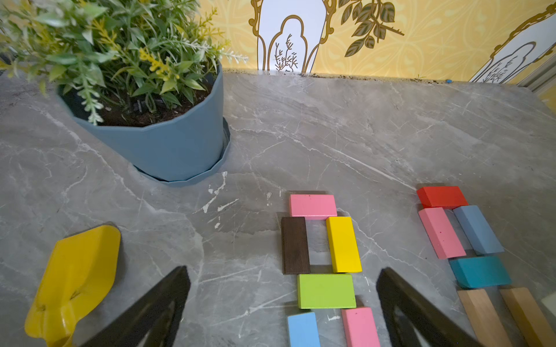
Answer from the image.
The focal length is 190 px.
the red block seen at (435,197) width across (millimeters)	31
true distance the yellow toy scoop seen at (80,272) to the red block seen at (435,197) (millimeters)	430
max dimension of the red block seen at (435,197) (millimeters)	65
the pink block seen at (448,248) real width (millimeters)	34
the yellow toy scoop seen at (80,272)/the pink block seen at (448,248) closer to camera	yellow toy scoop
the red block seen at (435,197) camera range (millimeters)	283
